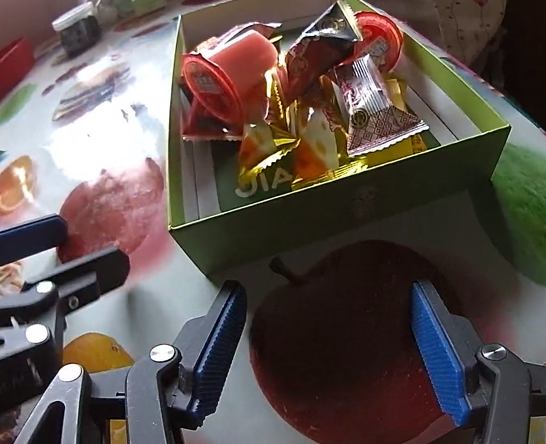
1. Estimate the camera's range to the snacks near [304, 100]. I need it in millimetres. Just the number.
162
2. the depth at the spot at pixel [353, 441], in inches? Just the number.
3.7
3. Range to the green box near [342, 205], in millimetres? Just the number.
127
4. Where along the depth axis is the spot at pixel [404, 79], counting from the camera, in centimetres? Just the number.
18.0
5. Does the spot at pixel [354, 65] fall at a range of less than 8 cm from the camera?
no
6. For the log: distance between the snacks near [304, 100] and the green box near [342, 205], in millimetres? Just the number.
67
